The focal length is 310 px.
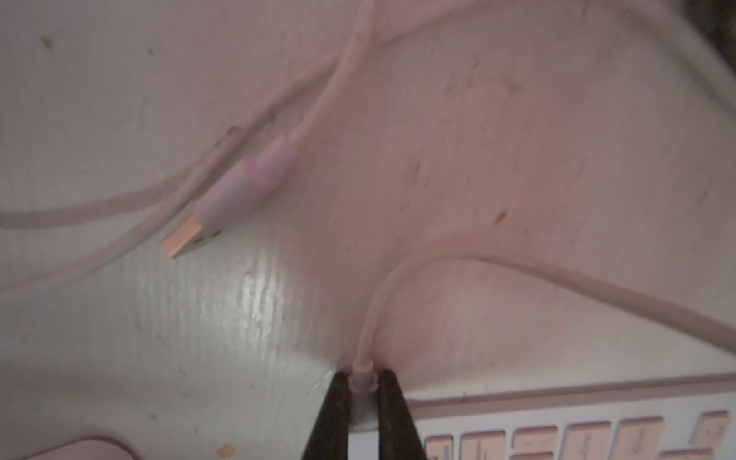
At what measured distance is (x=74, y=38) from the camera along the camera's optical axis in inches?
2.37

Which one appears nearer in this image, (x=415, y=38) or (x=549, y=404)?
(x=415, y=38)

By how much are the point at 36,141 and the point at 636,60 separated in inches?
5.26

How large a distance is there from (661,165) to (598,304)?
0.123ft

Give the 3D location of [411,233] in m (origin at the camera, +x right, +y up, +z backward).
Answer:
(0.011, -0.001, -0.079)

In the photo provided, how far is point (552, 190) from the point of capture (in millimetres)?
75

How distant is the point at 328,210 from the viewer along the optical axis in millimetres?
76

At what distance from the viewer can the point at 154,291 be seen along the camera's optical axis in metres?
0.08

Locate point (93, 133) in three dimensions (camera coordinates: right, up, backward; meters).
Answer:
(-0.062, 0.020, -0.067)

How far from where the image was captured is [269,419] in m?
0.10

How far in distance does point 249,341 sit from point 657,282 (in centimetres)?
11.6

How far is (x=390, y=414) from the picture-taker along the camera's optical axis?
7.7 centimetres

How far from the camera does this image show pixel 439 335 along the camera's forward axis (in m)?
0.09

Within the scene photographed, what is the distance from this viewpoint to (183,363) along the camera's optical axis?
0.09 m

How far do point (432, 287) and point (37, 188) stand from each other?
0.10 meters

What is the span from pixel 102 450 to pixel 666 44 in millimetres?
189

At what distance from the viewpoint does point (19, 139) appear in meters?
0.07

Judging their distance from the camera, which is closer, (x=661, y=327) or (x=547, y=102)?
(x=547, y=102)

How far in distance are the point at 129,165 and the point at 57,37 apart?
2.6 cm

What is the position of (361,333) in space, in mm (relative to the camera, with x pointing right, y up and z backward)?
(-2, -28, -89)

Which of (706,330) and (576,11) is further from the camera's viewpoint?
(706,330)
